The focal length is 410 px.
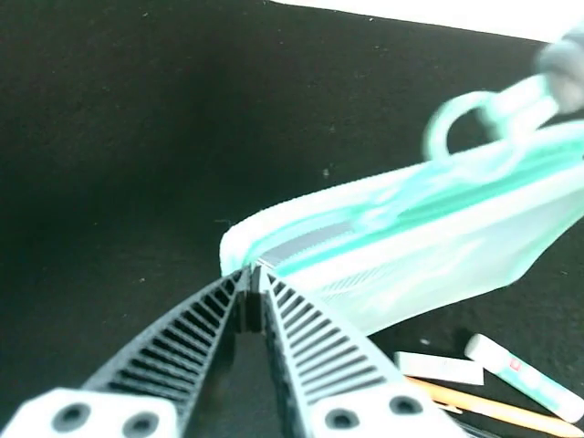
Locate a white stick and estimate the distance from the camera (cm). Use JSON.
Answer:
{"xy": [524, 384], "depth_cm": 26.1}

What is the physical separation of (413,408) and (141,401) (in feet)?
0.160

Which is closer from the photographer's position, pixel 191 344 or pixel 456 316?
pixel 191 344

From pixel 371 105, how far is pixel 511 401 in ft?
0.689

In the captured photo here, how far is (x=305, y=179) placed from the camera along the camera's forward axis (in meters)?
0.271

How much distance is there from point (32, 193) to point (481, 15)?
1.047 ft

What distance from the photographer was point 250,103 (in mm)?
273

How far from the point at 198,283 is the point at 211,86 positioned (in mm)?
128

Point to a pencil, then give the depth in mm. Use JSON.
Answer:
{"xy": [483, 403], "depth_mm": 257}

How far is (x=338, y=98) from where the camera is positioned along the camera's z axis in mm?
276

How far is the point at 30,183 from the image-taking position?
10.32 inches

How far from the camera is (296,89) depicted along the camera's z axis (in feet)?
0.903

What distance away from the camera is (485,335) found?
269 mm

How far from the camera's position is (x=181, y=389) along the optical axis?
84 millimetres

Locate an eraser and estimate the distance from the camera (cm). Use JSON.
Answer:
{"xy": [443, 368], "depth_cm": 26.1}

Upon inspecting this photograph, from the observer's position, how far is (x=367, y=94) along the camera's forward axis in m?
0.277

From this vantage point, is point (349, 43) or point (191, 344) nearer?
point (191, 344)

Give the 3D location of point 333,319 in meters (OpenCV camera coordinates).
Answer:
(0.013, 0.026, 0.102)

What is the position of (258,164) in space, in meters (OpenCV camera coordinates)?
(-0.015, -0.032, 0.270)
